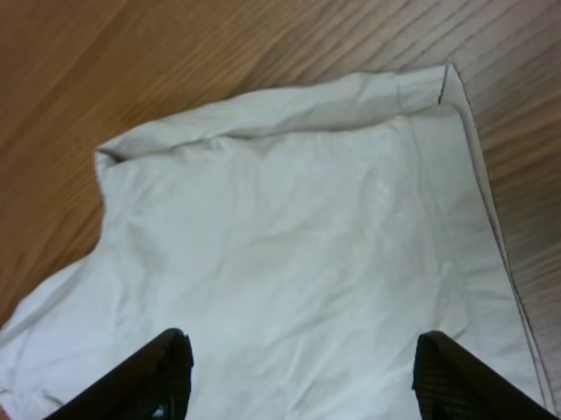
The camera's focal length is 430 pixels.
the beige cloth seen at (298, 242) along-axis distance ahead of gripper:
20.4cm
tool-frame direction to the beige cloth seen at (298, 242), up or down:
down
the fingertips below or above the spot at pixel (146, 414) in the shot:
above
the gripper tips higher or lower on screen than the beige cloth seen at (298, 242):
lower
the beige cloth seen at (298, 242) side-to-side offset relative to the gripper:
0.4cm left
